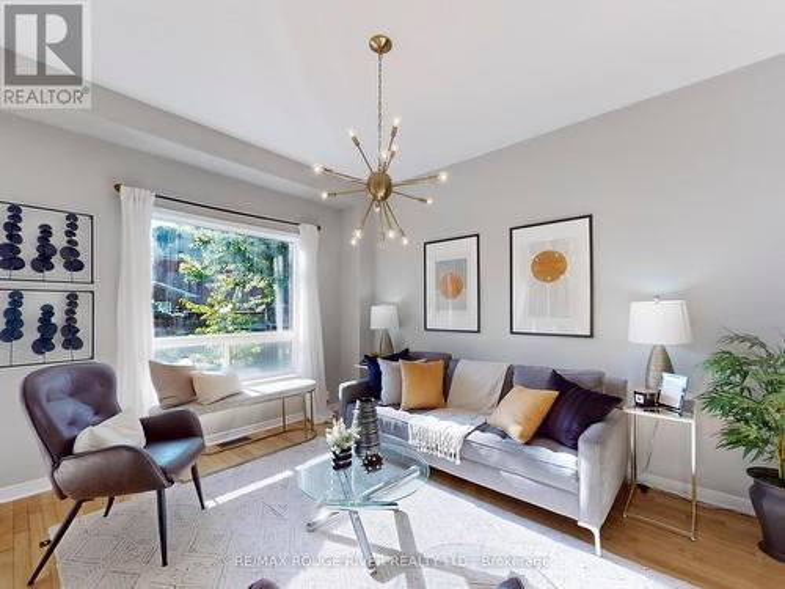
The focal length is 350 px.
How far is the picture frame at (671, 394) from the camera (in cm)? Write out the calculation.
Edges: (676, 373), (669, 409)
Physical span ≈ 22.6 cm
Span in the image = √((676 − 669)² + (409 − 373)²) = 37 px
Distance from the camera = focal length × physical span ÷ span in the image = 350 × 22.6 ÷ 37 = 213.8 cm
